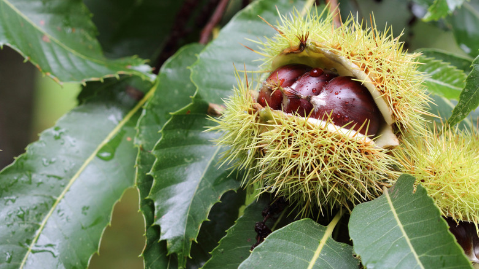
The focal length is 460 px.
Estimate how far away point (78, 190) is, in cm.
20.8
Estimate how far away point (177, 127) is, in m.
0.20
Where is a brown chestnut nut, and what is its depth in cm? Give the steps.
Location: (347, 105)
Opposite edges: (320, 92), (380, 121)
Size in the image = √((380 − 320)² + (121 − 92)²) = 67 px
True size ≈ 2.3 cm
Depth = focal length × true size / size in the image = 460 × 2.3 / 67 = 15.8 cm
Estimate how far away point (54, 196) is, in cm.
20.4
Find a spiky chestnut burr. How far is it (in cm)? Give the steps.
Location: (319, 142)
Opposite edges: (258, 186), (397, 38)
Size in the image = √((397 − 258)² + (186 − 38)²) = 203 px
True size ≈ 7.0 cm
Depth = focal length × true size / size in the image = 460 × 7.0 / 203 = 15.9 cm
